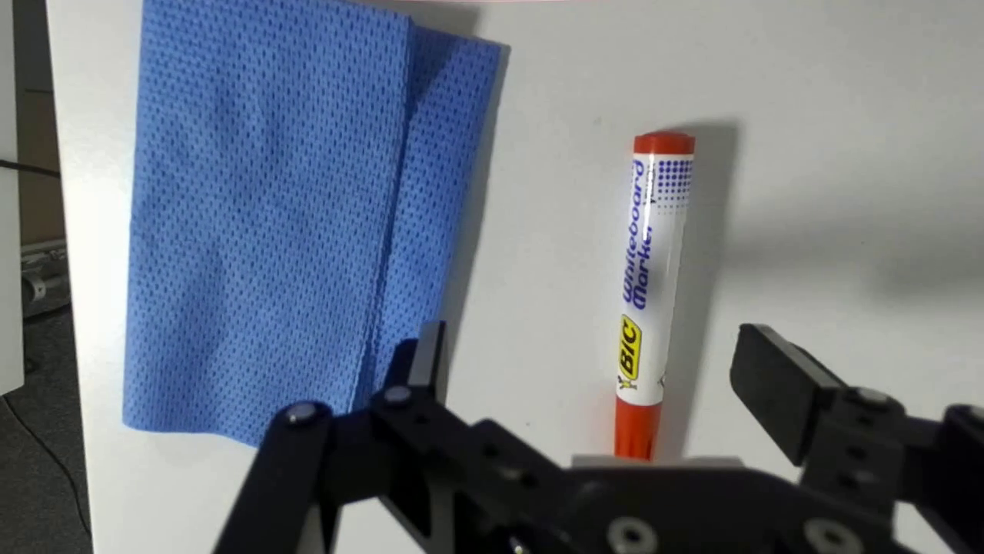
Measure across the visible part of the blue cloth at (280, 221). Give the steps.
Physical span ~ 13.4 cm
Edge pixels: (132, 213), (457, 231)
Span in the image = sqrt((457 - 132)**2 + (231 - 213)**2) = 325 px
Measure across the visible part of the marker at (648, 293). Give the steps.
Physical span ~ 1.8 cm
Edge pixels: (622, 290), (674, 297)
Span in the image = sqrt((674 - 622)**2 + (297 - 290)**2) = 52 px
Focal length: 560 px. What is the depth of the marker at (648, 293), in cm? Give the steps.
Depth = focal length * physical span / span in the image = 560 * 1.8 / 52 = 19.4 cm
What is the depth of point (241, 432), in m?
0.26
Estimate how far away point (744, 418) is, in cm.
22.7
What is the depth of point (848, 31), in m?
0.19
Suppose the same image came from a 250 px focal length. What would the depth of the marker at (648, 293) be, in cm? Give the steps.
Depth = focal length * physical span / span in the image = 250 * 1.8 / 52 = 8.7 cm
